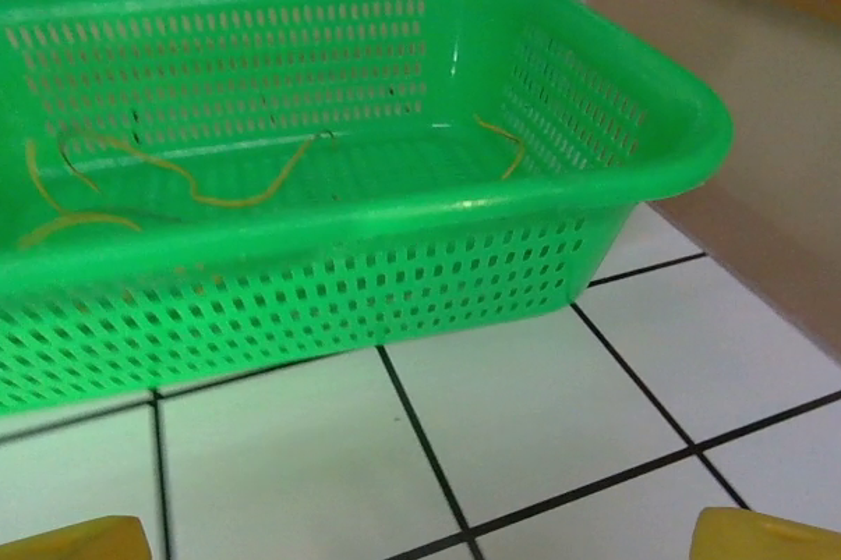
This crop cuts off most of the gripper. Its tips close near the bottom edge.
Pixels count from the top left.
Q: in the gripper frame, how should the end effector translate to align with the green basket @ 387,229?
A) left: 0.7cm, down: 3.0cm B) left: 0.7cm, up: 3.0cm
B)
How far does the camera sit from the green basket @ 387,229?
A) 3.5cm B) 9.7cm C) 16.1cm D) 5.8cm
C)
